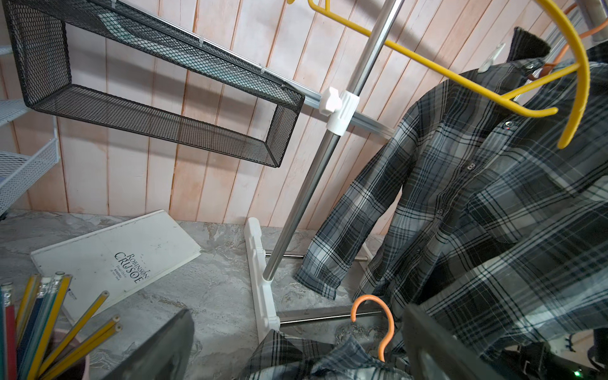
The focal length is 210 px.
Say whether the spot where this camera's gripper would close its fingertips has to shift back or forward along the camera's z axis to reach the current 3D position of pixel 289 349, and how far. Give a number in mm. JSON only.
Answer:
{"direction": "forward", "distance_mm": 213}

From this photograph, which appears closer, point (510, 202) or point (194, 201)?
point (510, 202)

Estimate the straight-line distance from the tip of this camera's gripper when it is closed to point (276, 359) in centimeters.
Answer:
26.5

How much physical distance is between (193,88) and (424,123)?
0.490 metres

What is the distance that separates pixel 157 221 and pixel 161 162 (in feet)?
0.408

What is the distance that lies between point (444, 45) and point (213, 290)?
0.770m

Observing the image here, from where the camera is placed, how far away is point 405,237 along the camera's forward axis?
47.4 centimetres

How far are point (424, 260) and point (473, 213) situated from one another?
0.413 ft

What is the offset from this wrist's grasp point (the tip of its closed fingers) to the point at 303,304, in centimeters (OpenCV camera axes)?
(1.1, 18.5, 39.3)

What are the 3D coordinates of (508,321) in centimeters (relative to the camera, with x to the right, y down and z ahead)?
(30.5, 17.2, 30.8)

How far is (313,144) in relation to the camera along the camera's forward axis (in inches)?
22.85

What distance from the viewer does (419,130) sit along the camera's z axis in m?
0.475

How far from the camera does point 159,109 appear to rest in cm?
37.1

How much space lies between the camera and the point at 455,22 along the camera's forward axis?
20.24 inches

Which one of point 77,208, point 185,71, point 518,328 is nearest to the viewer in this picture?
point 518,328

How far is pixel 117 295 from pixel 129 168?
0.790ft

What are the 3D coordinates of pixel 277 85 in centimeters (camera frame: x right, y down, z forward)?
(-3.2, -15.6, 32.6)

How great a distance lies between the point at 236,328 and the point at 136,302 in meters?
0.175

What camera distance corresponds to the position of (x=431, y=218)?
1.514ft

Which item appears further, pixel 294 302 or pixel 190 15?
pixel 294 302

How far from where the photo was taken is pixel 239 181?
0.558 meters

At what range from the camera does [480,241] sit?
1.289ft

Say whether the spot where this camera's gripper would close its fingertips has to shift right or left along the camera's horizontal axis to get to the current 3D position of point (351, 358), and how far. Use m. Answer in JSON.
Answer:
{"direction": "right", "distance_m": 0.054}

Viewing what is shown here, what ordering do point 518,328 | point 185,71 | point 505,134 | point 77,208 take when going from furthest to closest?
point 77,208, point 185,71, point 505,134, point 518,328

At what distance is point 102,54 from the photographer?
0.344m

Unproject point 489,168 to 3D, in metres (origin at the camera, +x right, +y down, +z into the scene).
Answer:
(0.323, -0.041, 0.359)
